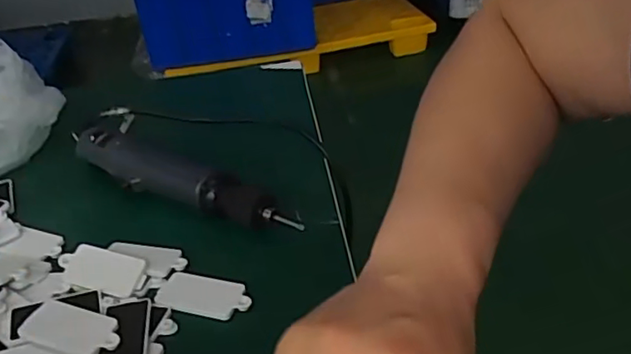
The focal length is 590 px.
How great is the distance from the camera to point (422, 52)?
2.482 meters

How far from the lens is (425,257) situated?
26.9cm

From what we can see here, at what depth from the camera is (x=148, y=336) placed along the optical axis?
38.9 centimetres

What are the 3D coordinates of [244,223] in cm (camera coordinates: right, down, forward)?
(-5.6, 3.7, 46.3)

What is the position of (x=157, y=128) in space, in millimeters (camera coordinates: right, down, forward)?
(-165, -51, 613)

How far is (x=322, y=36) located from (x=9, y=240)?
206.4 centimetres

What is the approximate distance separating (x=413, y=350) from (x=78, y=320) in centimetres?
26.0

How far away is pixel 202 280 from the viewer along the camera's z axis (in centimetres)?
43.1

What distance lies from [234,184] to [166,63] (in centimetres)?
181.5

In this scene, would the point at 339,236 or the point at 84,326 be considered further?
the point at 339,236

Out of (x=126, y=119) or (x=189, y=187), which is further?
(x=126, y=119)

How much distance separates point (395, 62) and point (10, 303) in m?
2.182

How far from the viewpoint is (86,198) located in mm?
525

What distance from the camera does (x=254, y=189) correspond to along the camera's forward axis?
489mm

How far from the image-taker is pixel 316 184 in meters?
0.541

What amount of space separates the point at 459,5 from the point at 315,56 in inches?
25.49

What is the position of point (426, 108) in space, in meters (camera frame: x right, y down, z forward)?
(0.070, -0.043, 0.368)

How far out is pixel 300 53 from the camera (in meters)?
2.245

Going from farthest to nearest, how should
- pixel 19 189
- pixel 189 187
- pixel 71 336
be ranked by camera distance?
1. pixel 19 189
2. pixel 189 187
3. pixel 71 336

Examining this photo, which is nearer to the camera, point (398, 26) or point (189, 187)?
point (189, 187)

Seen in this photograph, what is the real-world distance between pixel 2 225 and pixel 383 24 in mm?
2258

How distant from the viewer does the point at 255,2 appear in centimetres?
224.5

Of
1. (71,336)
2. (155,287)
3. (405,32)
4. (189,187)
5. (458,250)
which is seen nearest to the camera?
(458,250)
